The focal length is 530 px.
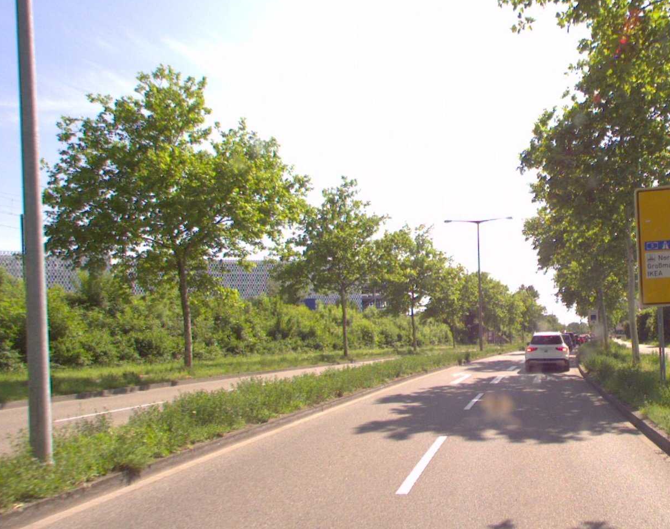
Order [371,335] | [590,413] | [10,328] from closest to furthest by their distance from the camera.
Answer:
1. [590,413]
2. [10,328]
3. [371,335]

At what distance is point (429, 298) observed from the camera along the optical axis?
56.3m

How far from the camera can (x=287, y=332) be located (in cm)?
5526

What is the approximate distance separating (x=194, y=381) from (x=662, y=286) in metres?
16.5

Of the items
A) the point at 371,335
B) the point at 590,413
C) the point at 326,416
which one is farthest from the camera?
the point at 371,335

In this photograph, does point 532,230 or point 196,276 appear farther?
point 532,230

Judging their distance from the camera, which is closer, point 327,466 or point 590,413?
point 327,466

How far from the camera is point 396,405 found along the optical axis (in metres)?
11.7

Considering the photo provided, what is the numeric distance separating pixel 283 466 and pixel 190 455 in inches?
53.2

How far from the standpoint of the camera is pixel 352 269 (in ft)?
118

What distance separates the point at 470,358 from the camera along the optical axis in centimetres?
3005

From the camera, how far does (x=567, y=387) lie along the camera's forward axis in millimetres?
14053

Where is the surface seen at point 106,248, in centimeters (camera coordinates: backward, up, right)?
(-2357, 44, -810)

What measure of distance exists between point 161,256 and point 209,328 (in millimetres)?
21401

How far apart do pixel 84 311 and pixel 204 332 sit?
24.6ft

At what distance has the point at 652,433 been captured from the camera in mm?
6593

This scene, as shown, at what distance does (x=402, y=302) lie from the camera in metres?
51.2

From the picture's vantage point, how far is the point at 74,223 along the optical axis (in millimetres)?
22685

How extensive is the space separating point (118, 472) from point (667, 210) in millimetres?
12861

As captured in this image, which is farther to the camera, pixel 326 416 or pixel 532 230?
pixel 532 230

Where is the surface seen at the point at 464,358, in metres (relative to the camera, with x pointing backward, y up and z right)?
(-28.32, -5.04, 7.04)

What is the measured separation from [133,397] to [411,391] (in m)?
7.87

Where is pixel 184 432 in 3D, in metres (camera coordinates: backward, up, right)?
(-7.50, -2.16, -1.85)
